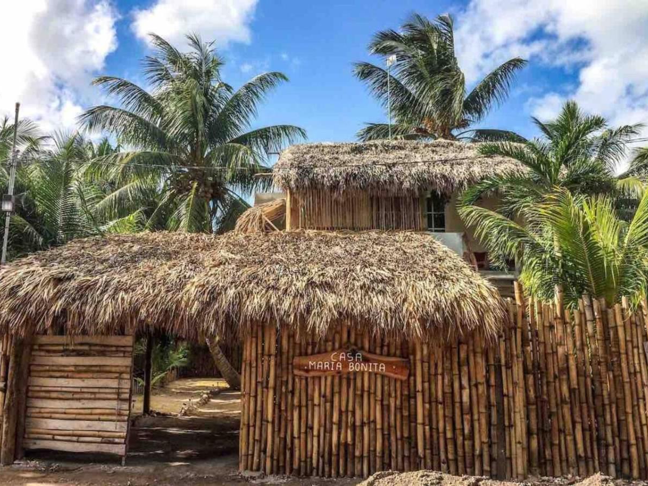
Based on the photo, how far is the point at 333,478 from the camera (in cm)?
587

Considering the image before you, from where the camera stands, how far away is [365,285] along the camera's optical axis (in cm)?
606

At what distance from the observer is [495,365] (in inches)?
236

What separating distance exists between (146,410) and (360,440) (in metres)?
6.07

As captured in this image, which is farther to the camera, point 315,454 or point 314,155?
point 314,155

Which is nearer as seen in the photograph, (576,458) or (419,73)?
(576,458)

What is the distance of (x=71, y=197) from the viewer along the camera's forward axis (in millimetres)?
10066

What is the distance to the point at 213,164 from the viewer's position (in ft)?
48.5

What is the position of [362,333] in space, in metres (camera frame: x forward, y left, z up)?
(6.13, -0.48, -1.13)

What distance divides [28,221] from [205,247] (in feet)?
16.0

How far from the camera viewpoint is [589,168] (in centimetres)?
928

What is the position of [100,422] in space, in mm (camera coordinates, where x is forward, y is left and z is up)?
(6397, 2906, -2330)

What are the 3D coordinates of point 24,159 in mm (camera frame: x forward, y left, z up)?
(11696, 7123, 1984)

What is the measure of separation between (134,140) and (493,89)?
475 inches

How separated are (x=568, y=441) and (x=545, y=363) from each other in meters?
0.91

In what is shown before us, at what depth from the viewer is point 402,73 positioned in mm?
17666

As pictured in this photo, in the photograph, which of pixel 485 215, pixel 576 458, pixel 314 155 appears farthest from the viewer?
pixel 314 155

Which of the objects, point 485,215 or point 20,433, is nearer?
point 20,433

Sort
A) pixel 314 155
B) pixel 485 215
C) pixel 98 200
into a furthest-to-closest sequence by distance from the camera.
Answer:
1. pixel 98 200
2. pixel 314 155
3. pixel 485 215

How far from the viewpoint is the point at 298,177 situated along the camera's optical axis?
974 cm

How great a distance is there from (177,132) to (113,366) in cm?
953

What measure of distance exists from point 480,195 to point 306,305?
15.9ft

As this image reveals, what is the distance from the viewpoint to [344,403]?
603 centimetres
